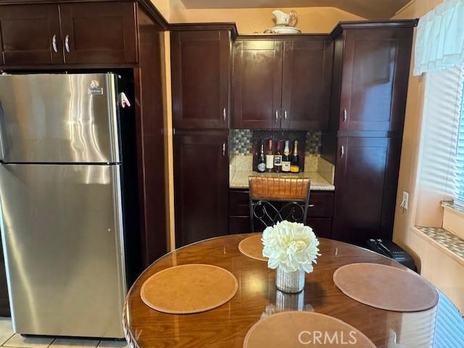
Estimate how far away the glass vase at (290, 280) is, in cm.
103.4
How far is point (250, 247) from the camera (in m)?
1.411
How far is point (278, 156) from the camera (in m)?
2.832
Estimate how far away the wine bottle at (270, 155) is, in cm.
283.6
